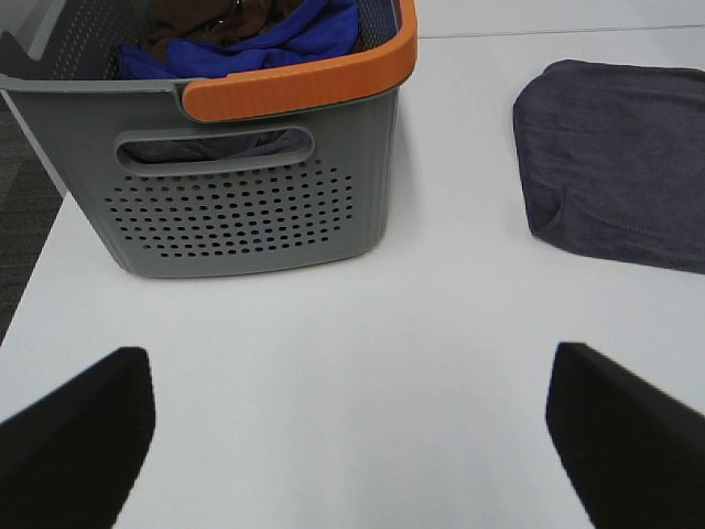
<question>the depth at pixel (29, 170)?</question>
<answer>1611 millimetres</answer>
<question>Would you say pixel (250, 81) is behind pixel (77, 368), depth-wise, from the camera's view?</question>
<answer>no</answer>
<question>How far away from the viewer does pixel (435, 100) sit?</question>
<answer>605 millimetres</answer>
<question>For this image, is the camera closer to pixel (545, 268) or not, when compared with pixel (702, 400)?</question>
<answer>no</answer>
